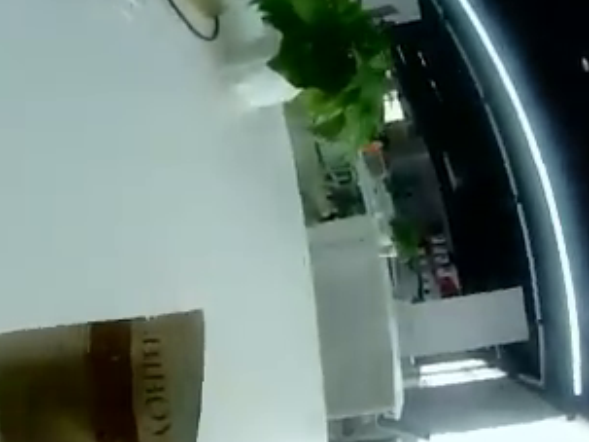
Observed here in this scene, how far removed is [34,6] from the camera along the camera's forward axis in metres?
0.30

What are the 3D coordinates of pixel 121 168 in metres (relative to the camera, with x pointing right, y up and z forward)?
(-0.167, 0.056, 0.383)

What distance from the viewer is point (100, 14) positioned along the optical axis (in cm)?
40.6

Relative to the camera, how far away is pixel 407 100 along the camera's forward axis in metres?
5.54

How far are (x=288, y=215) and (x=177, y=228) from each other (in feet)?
1.54

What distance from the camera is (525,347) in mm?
4552

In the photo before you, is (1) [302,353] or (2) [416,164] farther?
(2) [416,164]

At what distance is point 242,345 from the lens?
0.54m

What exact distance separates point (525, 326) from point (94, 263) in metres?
5.35

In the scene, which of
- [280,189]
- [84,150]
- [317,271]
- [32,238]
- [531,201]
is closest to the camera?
[32,238]

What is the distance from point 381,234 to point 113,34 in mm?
3133

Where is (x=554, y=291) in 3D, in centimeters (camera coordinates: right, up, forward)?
(289.6, -57.4, 383.9)

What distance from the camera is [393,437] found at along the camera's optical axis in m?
2.19

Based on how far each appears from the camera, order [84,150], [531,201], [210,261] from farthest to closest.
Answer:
[531,201]
[210,261]
[84,150]

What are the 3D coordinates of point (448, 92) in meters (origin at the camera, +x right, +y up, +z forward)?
(2.113, 1.765, 5.143)

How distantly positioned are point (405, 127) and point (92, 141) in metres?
5.86

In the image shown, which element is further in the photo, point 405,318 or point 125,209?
point 405,318

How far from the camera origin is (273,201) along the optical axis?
0.83m

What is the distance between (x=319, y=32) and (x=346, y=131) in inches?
7.44

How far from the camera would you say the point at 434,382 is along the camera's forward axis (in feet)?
16.50

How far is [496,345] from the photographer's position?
4661 millimetres

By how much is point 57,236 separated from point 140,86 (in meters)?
0.25

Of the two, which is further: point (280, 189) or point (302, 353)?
point (280, 189)
